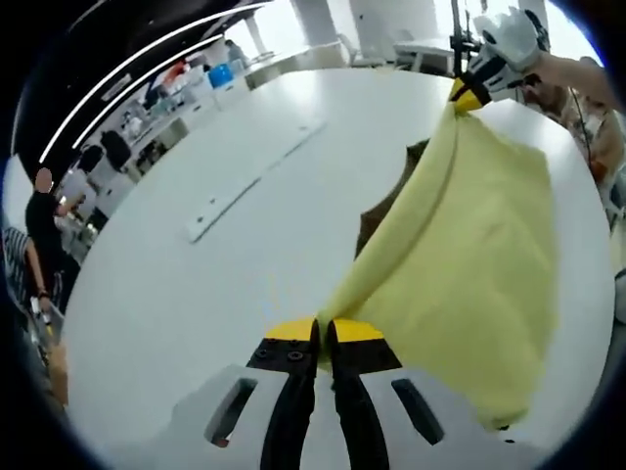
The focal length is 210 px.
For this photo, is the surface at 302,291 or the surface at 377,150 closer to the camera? The surface at 302,291
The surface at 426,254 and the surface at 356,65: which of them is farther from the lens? The surface at 356,65
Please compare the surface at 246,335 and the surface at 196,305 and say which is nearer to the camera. The surface at 246,335
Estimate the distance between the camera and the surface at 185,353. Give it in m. 0.152 meters
